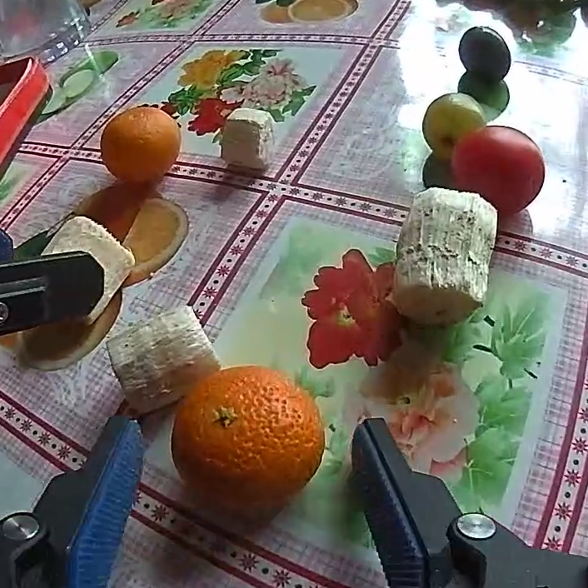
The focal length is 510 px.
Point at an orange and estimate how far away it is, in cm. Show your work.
Position in the image: (246, 435)
Edges: (189, 392), (304, 485)
Size in the image = √((304 − 189)² + (485 − 392)²) = 148 px
Actual size ≈ 3.4 cm
Distance = focal length × actual size / size in the image = 510 × 3.4 / 148 = 11.7 cm
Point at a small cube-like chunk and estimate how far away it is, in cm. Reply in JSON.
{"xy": [445, 243], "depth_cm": 13.2}
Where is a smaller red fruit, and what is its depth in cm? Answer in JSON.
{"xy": [496, 160], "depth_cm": 14.8}
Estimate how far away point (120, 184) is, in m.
0.224
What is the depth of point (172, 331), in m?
0.138
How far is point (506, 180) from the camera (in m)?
0.147
